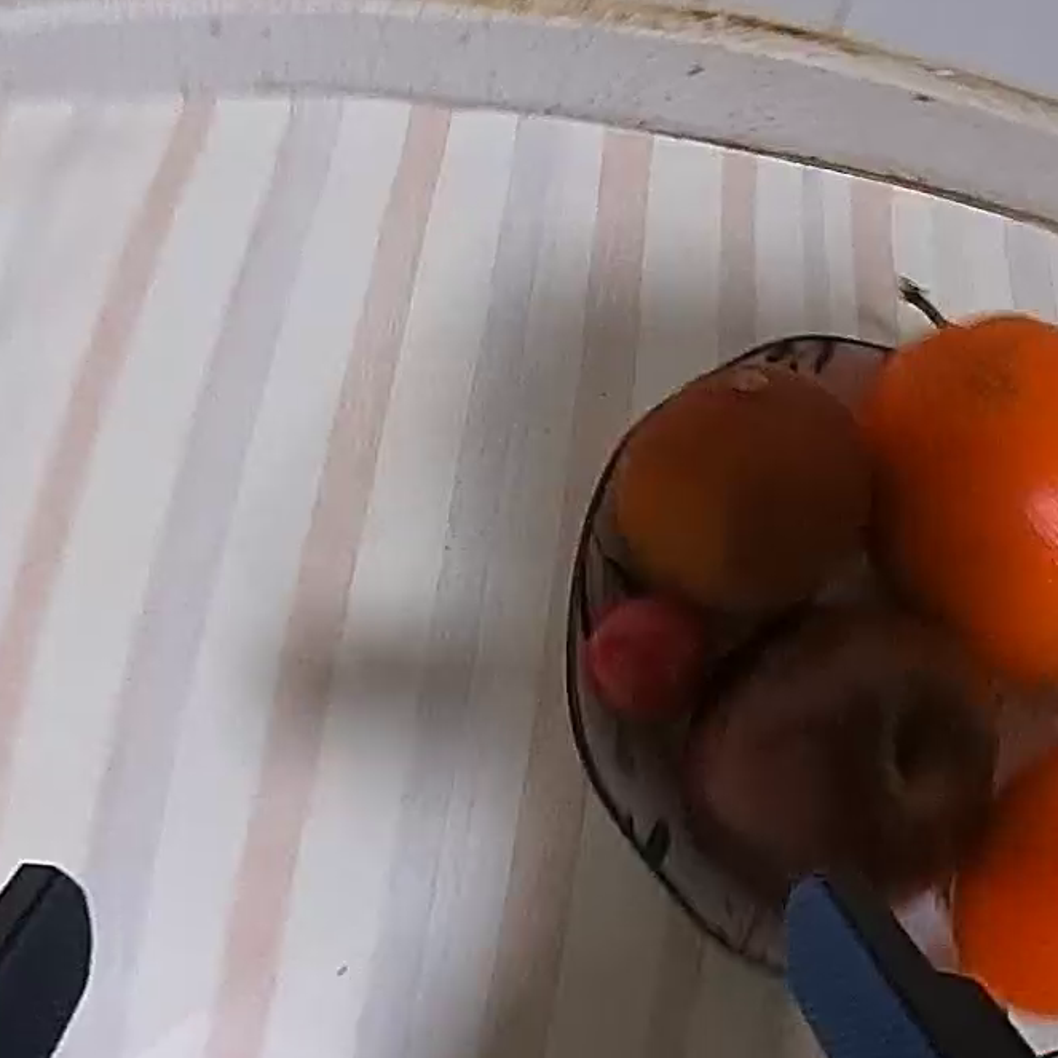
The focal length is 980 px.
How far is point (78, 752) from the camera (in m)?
0.23
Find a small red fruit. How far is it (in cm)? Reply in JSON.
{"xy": [651, 645], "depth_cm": 19.5}
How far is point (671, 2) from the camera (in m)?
0.25
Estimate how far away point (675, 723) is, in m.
0.20
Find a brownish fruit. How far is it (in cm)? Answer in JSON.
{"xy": [741, 487], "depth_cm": 18.0}
